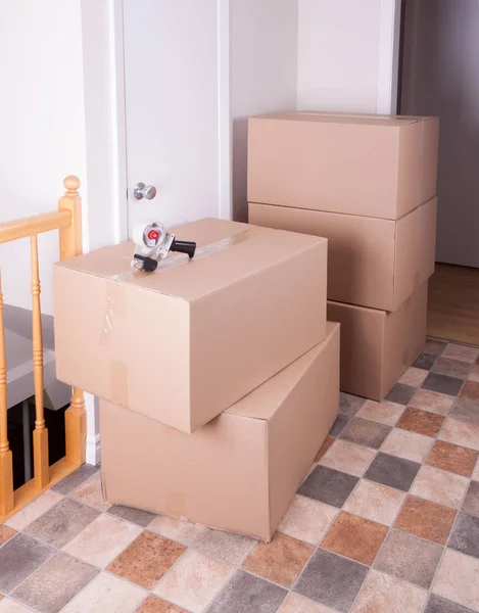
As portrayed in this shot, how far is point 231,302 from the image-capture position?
1888 mm

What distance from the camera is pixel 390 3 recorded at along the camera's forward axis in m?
3.04

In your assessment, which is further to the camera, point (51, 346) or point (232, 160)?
point (232, 160)

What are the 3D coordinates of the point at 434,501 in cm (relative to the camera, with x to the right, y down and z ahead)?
(61, 61, 223)

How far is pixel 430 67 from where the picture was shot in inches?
171

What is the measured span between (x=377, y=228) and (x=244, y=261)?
79cm

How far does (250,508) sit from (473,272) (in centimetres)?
297

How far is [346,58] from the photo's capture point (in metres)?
3.21

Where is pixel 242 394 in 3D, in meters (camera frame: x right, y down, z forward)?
(0.01, 0.25, 2.03)

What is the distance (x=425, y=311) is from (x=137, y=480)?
1.71 m

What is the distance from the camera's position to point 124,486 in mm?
2178

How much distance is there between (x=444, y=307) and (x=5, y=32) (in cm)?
265

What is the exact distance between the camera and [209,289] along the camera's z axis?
1.82 m

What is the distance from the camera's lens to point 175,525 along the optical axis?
212 centimetres

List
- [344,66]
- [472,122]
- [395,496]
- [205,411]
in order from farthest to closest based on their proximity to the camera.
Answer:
[472,122]
[344,66]
[395,496]
[205,411]

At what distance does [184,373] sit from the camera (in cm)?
179

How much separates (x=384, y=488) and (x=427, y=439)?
377 mm

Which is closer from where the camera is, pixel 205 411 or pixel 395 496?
pixel 205 411

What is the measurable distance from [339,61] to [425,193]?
80 centimetres

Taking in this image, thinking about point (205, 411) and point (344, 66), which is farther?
point (344, 66)

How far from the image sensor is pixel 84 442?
241 centimetres

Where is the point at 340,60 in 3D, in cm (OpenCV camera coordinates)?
(46, -111, 323)

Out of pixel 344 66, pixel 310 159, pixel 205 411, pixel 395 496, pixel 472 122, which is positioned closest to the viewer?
pixel 205 411
